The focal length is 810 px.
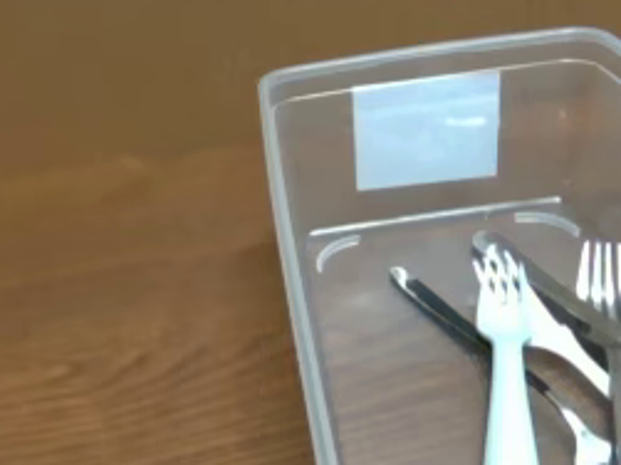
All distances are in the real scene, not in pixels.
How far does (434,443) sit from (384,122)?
19.4 cm

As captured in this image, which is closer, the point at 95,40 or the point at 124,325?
the point at 124,325

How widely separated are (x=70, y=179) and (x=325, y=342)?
0.29 m

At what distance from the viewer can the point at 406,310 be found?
40.9 centimetres

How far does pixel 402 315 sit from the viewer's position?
40.5 cm

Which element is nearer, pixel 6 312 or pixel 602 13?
pixel 6 312

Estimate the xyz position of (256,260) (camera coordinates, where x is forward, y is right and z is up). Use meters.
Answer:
(0.464, -0.032, -0.017)

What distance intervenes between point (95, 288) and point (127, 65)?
199mm

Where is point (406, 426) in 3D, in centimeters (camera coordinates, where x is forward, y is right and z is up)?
(33.7, 4.0, -8.2)

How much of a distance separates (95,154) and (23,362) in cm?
24.8

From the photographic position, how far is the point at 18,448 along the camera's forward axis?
1.129 feet

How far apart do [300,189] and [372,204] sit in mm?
45

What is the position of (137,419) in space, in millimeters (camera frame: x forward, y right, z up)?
(356, -79, -85)

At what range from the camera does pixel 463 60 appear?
17.49 inches

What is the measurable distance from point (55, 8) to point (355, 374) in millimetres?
351

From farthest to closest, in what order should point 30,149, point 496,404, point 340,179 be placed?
point 30,149 > point 340,179 > point 496,404

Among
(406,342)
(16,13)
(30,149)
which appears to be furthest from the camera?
(30,149)

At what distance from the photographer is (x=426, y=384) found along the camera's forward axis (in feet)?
1.18

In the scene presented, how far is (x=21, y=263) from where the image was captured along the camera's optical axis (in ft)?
1.60

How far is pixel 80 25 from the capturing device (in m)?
0.57

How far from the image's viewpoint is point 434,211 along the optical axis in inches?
18.93

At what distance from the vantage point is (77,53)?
0.57 metres

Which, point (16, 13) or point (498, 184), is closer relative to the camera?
point (498, 184)
